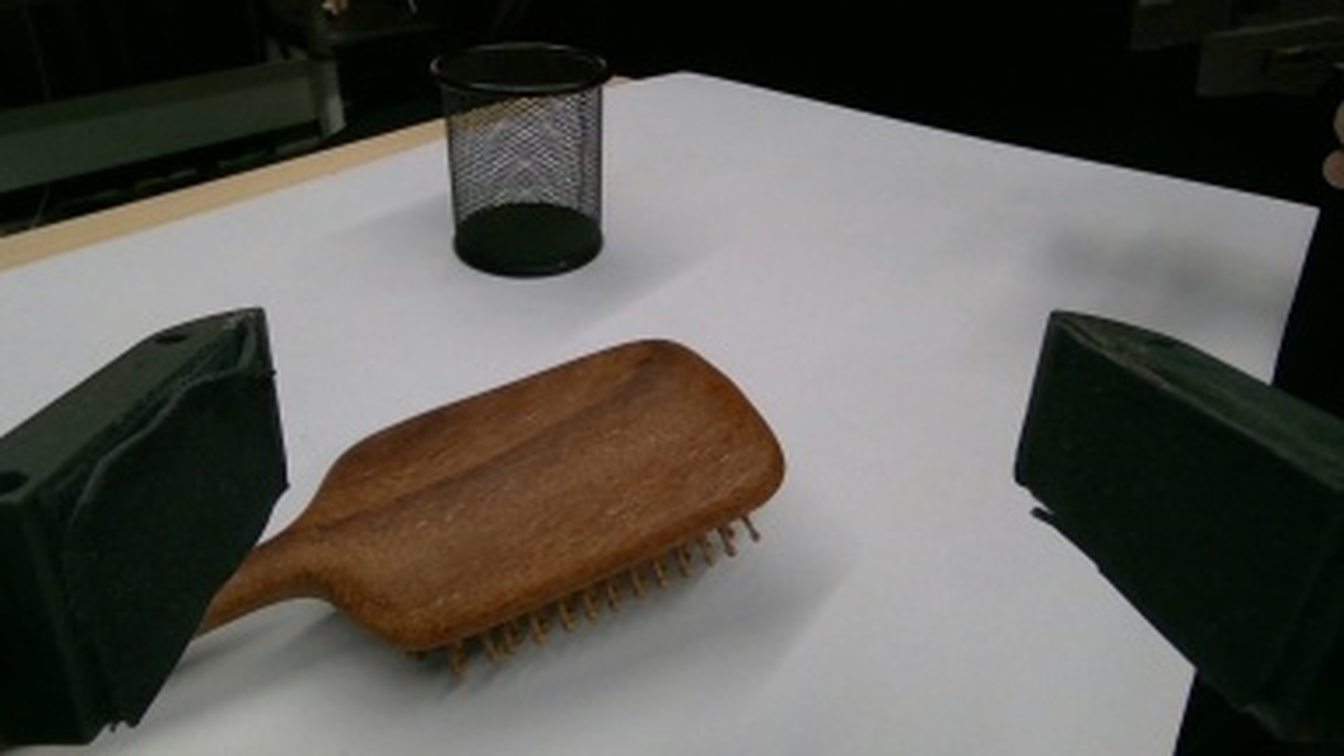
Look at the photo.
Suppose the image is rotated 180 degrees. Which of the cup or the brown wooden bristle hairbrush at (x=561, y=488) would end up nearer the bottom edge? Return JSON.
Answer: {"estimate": "the cup"}
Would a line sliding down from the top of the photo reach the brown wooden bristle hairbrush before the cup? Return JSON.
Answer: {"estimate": "no"}
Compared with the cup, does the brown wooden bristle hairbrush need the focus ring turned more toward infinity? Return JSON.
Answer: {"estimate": "no"}
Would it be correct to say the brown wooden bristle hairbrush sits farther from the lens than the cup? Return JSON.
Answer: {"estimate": "no"}
